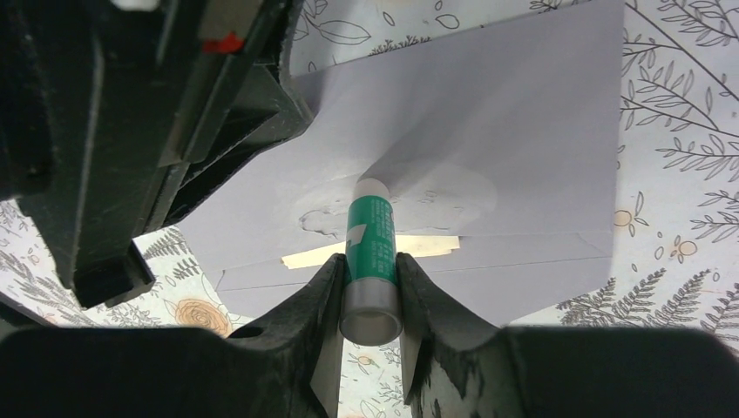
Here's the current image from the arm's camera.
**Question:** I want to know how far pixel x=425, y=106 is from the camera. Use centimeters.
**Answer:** 15.6 centimeters

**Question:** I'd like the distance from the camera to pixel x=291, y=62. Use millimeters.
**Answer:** 156 millimeters

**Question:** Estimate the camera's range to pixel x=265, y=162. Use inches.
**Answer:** 7.2 inches

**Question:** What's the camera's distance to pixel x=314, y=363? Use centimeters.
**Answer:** 7.2 centimeters

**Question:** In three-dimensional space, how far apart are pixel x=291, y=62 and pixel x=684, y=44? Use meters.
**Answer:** 0.145 meters

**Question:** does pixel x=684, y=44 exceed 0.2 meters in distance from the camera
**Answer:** No

